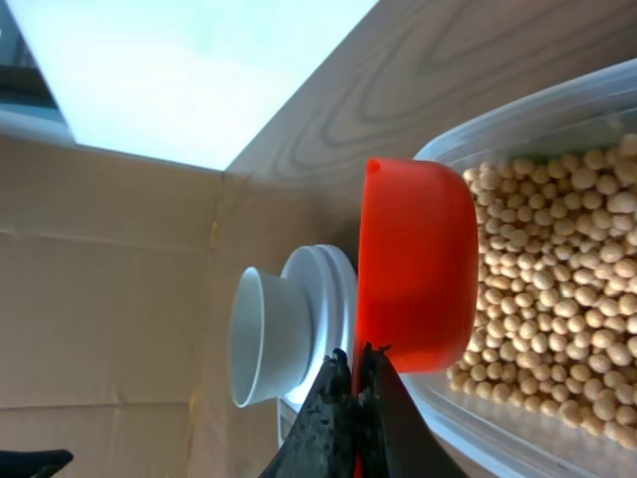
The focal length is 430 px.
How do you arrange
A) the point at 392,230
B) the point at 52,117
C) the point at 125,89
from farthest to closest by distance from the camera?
the point at 52,117 > the point at 125,89 > the point at 392,230

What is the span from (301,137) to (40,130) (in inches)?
29.66

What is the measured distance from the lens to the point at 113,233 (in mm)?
1069

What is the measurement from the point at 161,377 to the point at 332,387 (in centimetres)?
112.8

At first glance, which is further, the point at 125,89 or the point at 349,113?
the point at 125,89

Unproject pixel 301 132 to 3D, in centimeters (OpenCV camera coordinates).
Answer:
(-2.1, -14.4, 58.3)

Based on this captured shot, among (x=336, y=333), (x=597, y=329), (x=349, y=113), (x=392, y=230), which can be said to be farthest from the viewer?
(x=349, y=113)

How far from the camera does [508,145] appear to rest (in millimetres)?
153

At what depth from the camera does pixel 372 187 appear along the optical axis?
11.4 centimetres

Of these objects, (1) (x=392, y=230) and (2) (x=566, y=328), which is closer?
(1) (x=392, y=230)

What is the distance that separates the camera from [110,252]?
1064 millimetres

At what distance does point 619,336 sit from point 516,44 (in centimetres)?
17.6

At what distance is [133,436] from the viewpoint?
1.06 m

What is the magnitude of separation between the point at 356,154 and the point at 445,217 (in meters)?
0.32

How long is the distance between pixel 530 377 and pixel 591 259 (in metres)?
0.05

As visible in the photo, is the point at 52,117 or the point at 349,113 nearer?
the point at 349,113

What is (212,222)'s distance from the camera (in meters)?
1.16

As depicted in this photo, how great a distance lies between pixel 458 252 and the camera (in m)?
0.11

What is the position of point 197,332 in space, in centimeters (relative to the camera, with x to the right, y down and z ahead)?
(-30.8, 24.0, 112.2)

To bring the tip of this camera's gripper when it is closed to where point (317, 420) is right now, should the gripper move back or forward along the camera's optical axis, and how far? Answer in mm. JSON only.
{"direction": "back", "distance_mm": 27}

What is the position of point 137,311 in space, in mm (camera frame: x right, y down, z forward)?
(-440, 177, 1077)

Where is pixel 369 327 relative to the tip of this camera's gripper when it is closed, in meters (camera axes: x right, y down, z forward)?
(0.007, -0.013, 0.010)

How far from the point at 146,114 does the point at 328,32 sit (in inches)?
18.46

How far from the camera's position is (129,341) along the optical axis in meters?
1.07

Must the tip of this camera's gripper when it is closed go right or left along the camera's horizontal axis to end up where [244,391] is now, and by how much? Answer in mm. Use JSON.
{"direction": "left", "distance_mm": 71}

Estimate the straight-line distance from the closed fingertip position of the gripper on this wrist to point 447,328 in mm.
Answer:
32

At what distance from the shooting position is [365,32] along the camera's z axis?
43.4 centimetres
